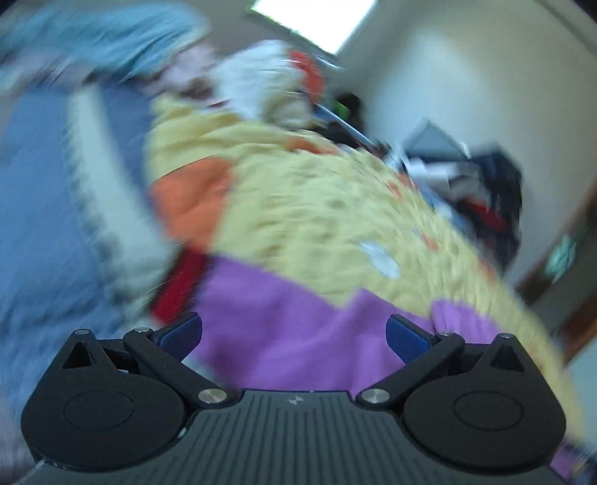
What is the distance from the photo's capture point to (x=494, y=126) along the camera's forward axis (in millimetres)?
1966

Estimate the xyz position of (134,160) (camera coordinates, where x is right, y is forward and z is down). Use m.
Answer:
(-0.187, 0.272, -0.103)

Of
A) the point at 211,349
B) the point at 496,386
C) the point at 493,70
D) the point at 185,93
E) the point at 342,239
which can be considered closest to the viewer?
the point at 496,386

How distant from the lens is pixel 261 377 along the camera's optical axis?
0.189 meters

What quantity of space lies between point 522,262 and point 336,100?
2.481 meters

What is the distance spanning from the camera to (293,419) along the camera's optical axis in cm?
5.2

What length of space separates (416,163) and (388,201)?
201.3cm

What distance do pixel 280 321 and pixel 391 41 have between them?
11.205ft

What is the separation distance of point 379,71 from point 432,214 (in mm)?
2616

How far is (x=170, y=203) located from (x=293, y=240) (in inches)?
5.42

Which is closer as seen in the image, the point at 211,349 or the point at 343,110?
the point at 211,349

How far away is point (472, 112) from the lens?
208.6cm

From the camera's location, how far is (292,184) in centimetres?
40.4

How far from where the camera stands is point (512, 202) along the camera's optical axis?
166.7cm

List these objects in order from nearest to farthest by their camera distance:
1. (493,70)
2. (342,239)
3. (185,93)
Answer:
(342,239), (185,93), (493,70)

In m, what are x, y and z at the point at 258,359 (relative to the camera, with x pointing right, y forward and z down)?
(-0.028, 0.201, 0.084)

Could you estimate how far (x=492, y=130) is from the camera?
6.525ft

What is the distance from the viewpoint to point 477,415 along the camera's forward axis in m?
0.045

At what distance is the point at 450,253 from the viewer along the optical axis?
2.194 ft

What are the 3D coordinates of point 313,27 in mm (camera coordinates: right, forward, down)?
(161, 1834, -1929)

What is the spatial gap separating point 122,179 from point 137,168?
27mm

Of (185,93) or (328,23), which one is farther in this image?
(328,23)

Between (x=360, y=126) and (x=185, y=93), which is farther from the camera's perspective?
(x=360, y=126)
